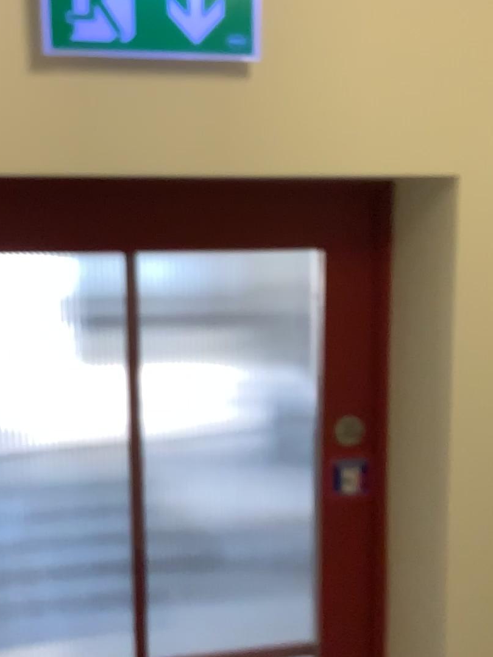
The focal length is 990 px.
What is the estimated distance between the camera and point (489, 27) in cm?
161

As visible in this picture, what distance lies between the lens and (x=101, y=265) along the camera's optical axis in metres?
1.91

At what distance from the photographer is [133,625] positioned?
2.09m

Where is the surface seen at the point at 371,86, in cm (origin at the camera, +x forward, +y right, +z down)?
(158, 20, -38)

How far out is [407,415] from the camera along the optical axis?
6.26ft

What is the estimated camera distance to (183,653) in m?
2.17

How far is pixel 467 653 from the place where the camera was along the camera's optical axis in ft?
5.82

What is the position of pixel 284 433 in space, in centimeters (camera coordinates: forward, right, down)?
(334, 13, 36)

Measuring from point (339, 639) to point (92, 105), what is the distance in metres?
1.22

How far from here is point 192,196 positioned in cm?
190

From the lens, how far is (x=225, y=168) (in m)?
1.55

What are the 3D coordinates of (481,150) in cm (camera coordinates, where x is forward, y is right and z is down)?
(163, 39, -29)

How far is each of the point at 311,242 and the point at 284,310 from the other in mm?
1462

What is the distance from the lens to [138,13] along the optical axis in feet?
4.78
